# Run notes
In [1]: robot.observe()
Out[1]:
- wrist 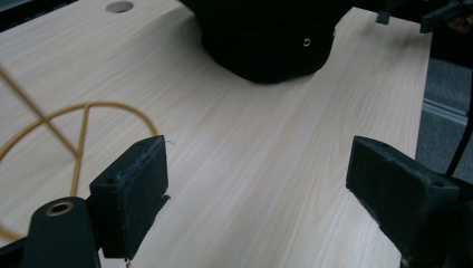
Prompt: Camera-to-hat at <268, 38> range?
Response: 0.277 m

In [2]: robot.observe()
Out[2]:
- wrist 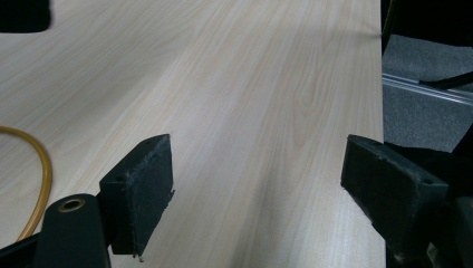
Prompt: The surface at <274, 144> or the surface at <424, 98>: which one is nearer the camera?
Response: the surface at <274, 144>

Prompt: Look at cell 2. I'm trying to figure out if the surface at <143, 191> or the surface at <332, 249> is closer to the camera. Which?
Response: the surface at <143, 191>

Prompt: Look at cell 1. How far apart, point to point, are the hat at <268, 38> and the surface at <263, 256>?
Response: 0.224 m

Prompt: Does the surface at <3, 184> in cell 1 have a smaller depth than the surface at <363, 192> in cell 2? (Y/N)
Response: N

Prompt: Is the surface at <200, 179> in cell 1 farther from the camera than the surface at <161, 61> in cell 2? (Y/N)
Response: N

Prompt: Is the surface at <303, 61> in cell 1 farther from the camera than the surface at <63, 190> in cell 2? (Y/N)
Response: Y

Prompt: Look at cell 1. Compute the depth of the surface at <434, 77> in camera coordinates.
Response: 1.449 m

